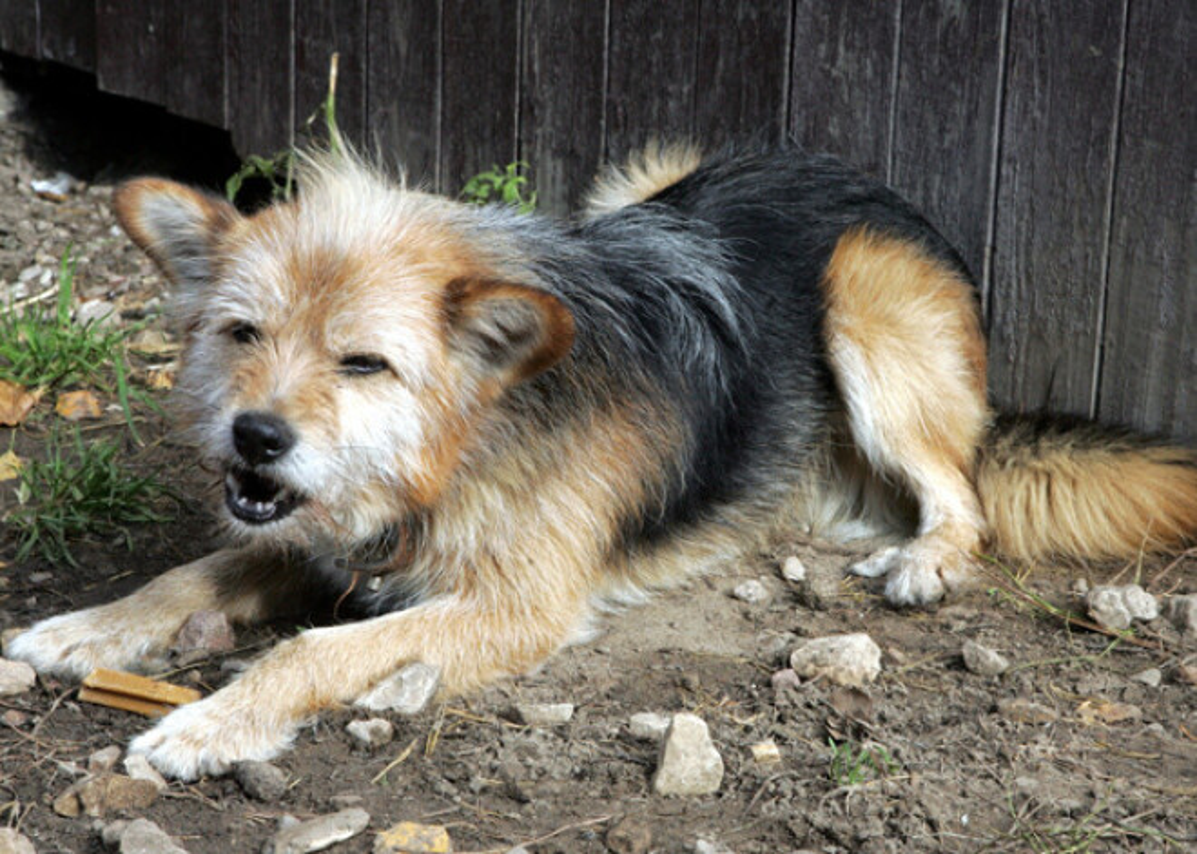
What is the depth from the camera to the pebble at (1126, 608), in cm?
334.4
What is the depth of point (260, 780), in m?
2.635
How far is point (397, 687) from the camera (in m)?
3.000
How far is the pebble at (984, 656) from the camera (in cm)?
313.7
